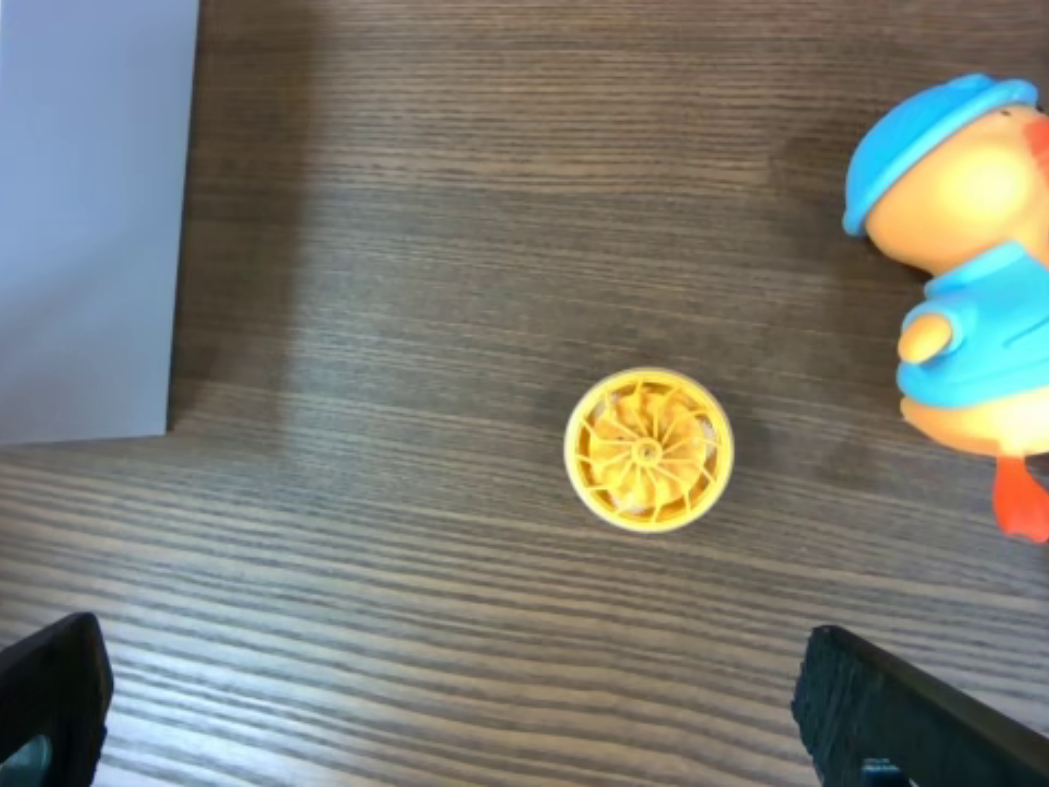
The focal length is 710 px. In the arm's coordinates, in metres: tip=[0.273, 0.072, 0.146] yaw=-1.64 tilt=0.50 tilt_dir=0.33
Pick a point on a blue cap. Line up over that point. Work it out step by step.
Blue cap: at (949, 106)
Where the gripper would land: (559, 502)
Gap right in the picture ≈ 0.106 m
Gap up in the picture ≈ 0.115 m
Picture right, in the arm's axes = (cos(yaw), sin(yaw)) = (cos(-1.64), sin(-1.64)) = (-0.069, -0.998)
Picture up, in the arm's axes = (-sin(yaw), cos(yaw)) = (0.998, -0.069)
Move = gap right · picture right + gap up · picture up = 0.106 · (-0.069, -0.998) + 0.115 · (0.998, -0.069) = (0.107, -0.114) m
Target = tip + move = (0.273, 0.072) + (0.107, -0.114) = (0.380, -0.042) m
Distance to move = √(0.107² + (-0.114)²) = 0.156 m
Lined up before the move (within 0.02 m)? 0.156 ≥ 0.02, so no
